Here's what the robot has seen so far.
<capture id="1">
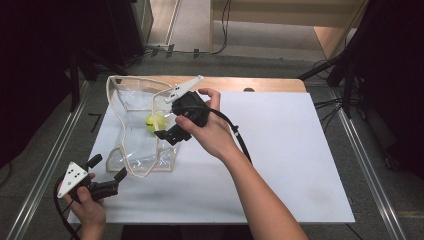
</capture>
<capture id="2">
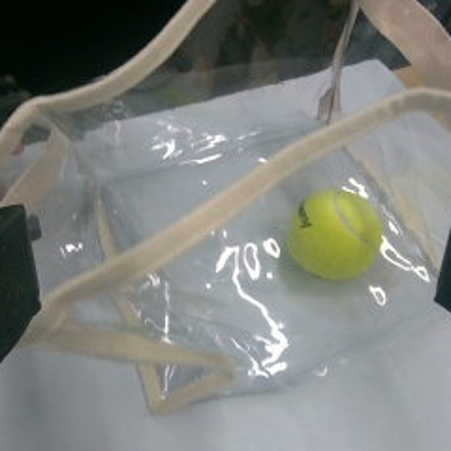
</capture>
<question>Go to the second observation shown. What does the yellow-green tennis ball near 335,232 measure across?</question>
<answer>It's about 2.6 inches across.</answer>
